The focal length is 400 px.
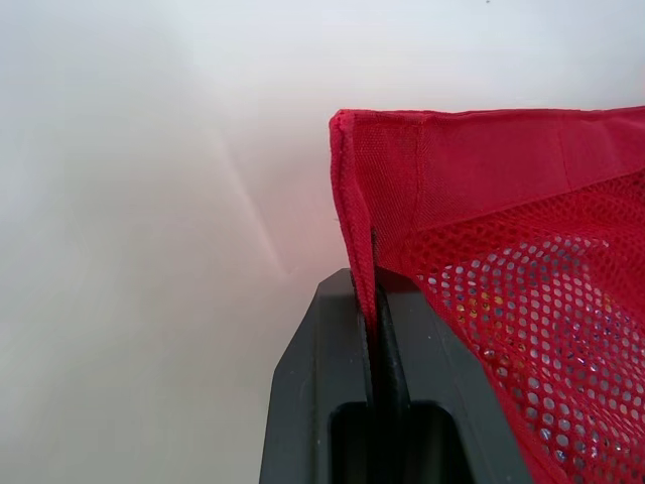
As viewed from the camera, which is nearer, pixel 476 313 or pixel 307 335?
pixel 307 335

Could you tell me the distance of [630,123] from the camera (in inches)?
6.34

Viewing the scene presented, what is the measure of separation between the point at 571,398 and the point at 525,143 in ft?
0.26

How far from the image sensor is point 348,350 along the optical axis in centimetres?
6.2

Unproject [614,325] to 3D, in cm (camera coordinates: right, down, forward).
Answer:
(9.5, 2.6, 12.8)

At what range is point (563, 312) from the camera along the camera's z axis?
122mm

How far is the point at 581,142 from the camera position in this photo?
0.15 meters

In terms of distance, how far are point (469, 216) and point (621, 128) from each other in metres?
0.10

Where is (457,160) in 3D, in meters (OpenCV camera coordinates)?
(0.038, -0.024, 0.114)

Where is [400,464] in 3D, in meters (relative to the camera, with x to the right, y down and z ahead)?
(0.012, 0.034, 0.061)

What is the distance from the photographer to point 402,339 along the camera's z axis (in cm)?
6.4

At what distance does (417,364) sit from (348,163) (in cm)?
3.9

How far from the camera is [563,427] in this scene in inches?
4.00

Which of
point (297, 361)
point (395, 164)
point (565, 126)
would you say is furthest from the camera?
point (565, 126)

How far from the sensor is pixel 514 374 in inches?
4.15

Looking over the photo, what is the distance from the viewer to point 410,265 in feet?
0.35

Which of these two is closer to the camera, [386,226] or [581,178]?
[386,226]

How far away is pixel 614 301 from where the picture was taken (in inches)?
5.19

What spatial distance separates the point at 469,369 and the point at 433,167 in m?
0.06

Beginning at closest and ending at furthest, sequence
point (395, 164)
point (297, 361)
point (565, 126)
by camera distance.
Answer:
point (297, 361) → point (395, 164) → point (565, 126)

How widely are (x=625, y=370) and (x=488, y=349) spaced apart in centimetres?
5.2

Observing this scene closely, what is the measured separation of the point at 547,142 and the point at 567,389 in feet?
0.27
